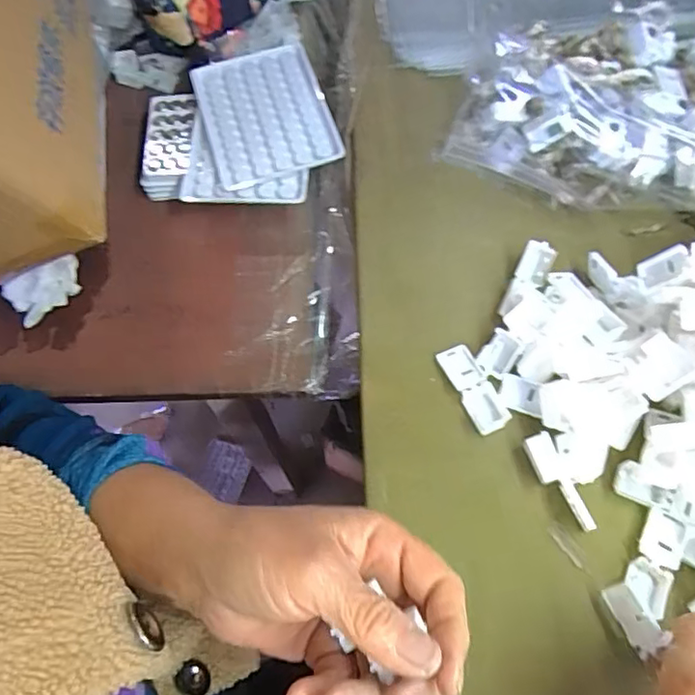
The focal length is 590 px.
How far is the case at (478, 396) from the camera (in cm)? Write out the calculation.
Edges: (450, 348), (499, 430)
Real size ≈ 5.7 cm
Size in pixels = √((499 − 450)² + (430 − 348)²) = 96 px
Depth = focal length × real size / size in pixels = 590 × 5.7 / 96 = 35.0 cm
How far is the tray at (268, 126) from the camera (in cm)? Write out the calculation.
Edges: (248, 55), (285, 176)
Real size ≈ 10.0 cm
Size in pixels = √((285 − 248)² + (176 − 55)²) = 127 px
Depth = focal length × real size / size in pixels = 590 × 10.0 / 127 = 46.5 cm
